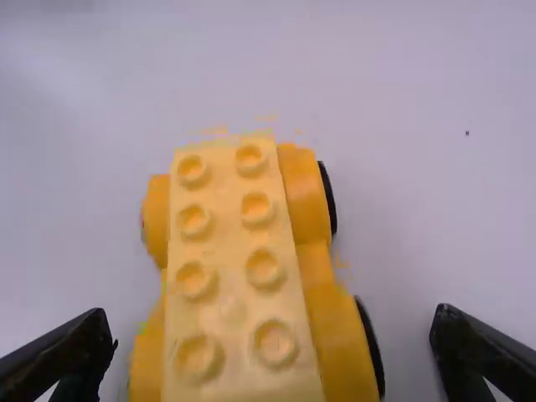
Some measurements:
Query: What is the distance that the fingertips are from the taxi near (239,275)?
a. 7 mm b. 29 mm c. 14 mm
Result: b.
